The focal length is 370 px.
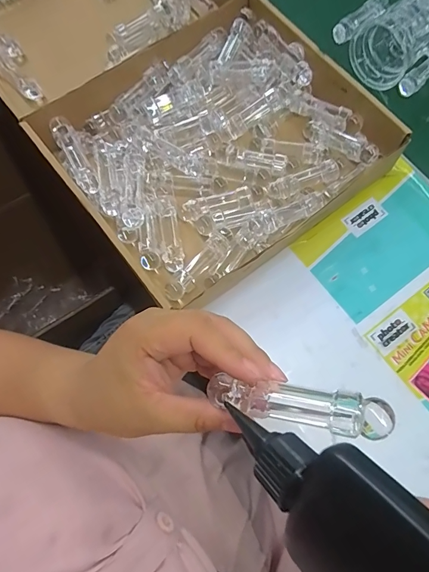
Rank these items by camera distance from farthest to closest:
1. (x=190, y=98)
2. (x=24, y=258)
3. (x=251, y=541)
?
(x=24, y=258) → (x=190, y=98) → (x=251, y=541)

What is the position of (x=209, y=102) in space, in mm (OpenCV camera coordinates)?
(-4, -211, 449)

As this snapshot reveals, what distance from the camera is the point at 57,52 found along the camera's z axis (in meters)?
0.575

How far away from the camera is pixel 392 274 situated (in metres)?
0.395

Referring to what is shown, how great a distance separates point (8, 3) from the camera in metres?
0.549

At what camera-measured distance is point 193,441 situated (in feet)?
1.238

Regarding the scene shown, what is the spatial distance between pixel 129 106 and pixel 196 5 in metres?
0.198

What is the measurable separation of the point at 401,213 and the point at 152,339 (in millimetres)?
350

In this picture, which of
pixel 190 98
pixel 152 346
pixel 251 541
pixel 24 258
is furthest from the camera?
pixel 24 258

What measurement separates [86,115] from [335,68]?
283 millimetres

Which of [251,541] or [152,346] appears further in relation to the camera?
[251,541]

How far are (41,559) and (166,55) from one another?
1.590 ft

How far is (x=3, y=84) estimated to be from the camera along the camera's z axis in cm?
51.1

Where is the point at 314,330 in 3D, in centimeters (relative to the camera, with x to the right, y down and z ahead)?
(10.6, 4.8, 38.2)

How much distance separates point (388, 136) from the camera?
1.299ft

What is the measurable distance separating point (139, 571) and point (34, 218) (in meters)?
0.865

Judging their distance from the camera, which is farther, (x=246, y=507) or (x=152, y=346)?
(x=246, y=507)

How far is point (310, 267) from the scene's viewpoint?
40.2cm

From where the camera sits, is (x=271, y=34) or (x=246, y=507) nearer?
(x=246, y=507)

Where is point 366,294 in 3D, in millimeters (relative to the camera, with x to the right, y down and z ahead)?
(166, 10, 390)

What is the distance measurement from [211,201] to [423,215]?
243mm

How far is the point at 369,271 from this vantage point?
399 mm

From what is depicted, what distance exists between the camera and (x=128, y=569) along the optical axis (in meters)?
0.210
